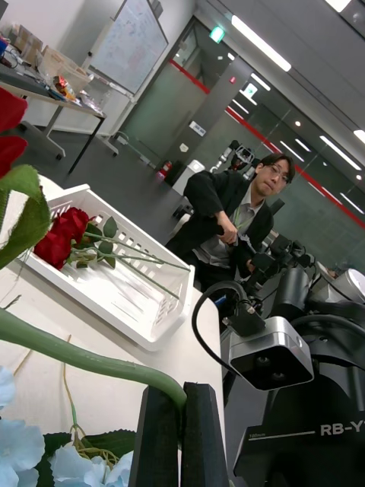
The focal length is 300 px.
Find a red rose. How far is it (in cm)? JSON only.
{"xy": [56, 251], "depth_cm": 55.9}
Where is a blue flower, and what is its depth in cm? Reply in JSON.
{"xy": [66, 466], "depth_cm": 27.8}
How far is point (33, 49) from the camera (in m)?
2.266
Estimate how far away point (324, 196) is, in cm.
550.1
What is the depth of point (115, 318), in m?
0.568
